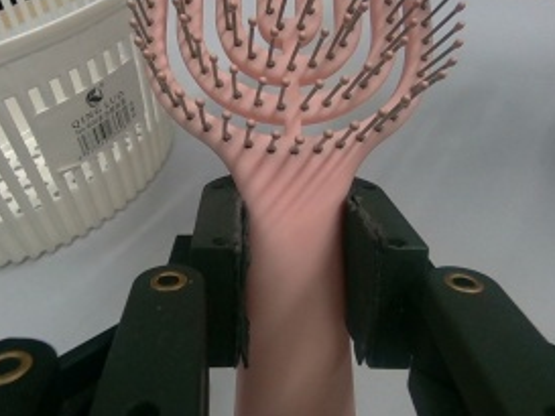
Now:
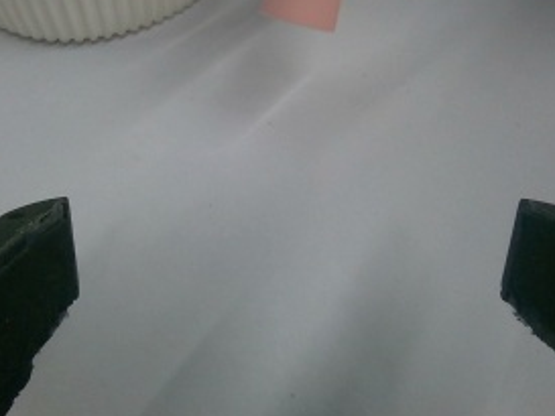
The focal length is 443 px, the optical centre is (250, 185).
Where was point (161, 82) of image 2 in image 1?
[89, 317]
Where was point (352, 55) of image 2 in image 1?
hidden
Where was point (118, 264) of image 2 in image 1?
out of view
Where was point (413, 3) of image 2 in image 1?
[391, 167]
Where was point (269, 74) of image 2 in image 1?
hidden
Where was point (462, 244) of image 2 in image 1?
out of view
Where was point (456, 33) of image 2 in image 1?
[441, 211]
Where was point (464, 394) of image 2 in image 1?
out of view
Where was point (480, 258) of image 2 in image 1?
out of view
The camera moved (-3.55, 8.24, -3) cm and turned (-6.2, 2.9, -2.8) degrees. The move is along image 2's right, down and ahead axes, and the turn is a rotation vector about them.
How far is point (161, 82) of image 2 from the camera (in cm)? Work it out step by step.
In image 1: (89, 317)
Lens distortion: small
With the camera's turn undone = (89, 317) rotated by (6.2, -2.9, 2.8) degrees = (62, 260)
Shift in y = 260 − 82 = 178 px
Pixels from centre = 260 − 185 = 75 px
Depth = (focal length × move down − pixels from centre × move ahead) / shift = (443 × 8.24 − 75 × (-3)) / 178 = (3650.32 − (-225)) / 178 = 3875.32 / 178 = 21.8 cm
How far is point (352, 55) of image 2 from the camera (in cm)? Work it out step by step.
In image 1: hidden, so can't triangulate
Estimated depth ≈ 23.7 cm
